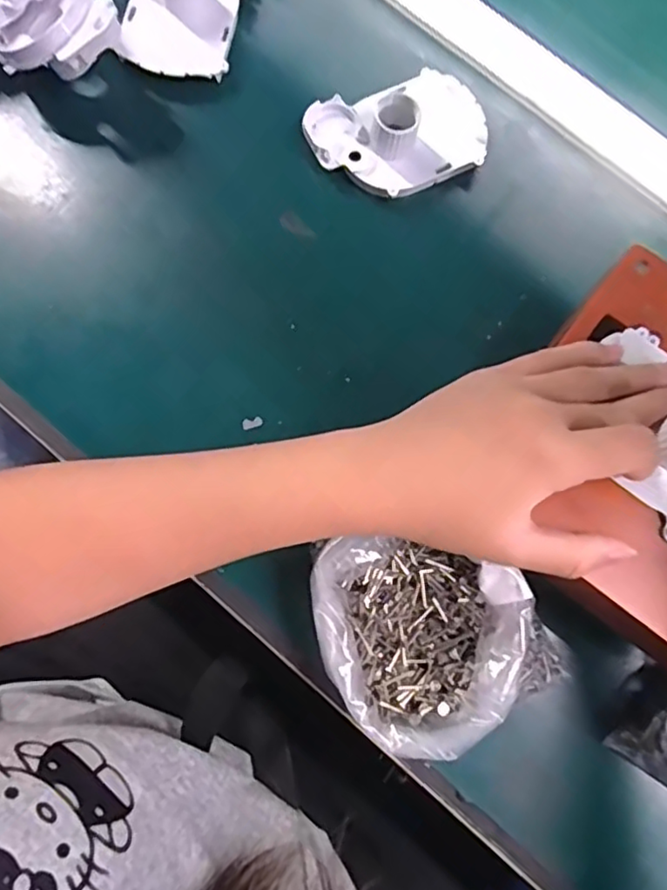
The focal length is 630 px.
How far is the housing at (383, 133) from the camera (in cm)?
37.3
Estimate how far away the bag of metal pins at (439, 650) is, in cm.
31.0
